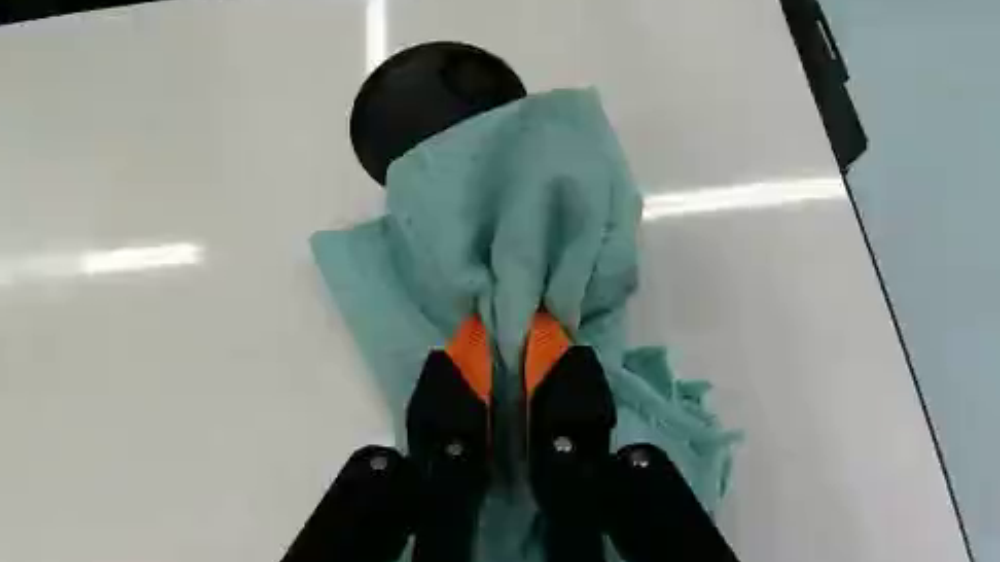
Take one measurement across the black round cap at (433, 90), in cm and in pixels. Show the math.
True size ≈ 8.6 cm
Endpoints: (351, 142), (493, 54)
Size in the image = √((493 − 351)² + (142 − 54)²) = 167 px
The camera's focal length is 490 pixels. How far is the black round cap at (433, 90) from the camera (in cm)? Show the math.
Distance from the camera = focal length × true size ÷ size in the image = 490 × 8.6 ÷ 167 = 25.2 cm
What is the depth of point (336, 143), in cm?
24.5
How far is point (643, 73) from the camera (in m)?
0.253
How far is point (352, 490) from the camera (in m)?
0.115
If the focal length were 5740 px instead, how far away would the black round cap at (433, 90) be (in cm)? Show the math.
Distance from the camera = focal length × true size ÷ size in the image = 5740 × 8.6 ÷ 167 = 295.6 cm
